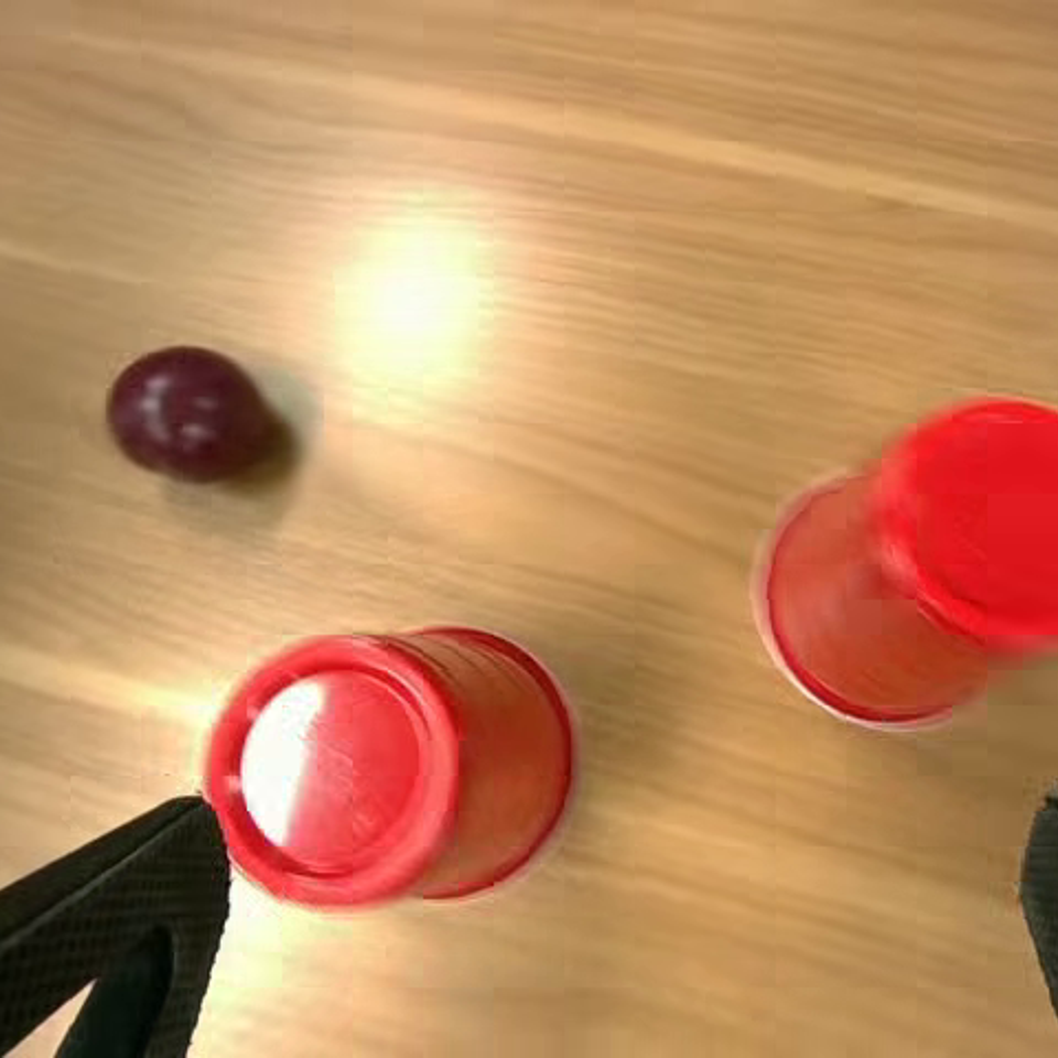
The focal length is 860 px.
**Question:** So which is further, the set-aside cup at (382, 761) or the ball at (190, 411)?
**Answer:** The ball.

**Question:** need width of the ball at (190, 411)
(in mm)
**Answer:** 51 mm.

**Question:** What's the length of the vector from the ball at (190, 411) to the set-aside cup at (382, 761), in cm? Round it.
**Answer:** 17 cm.

